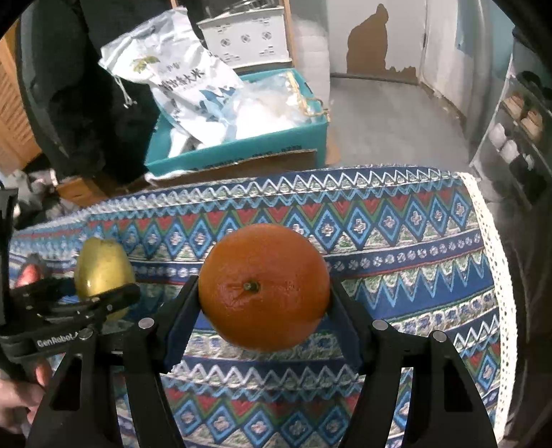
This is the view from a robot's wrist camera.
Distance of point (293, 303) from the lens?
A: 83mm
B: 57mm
A: 83mm
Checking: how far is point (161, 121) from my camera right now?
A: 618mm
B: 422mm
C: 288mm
B: 422mm
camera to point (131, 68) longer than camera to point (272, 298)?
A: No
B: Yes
B: Yes
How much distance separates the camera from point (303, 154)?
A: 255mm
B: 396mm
B: 396mm
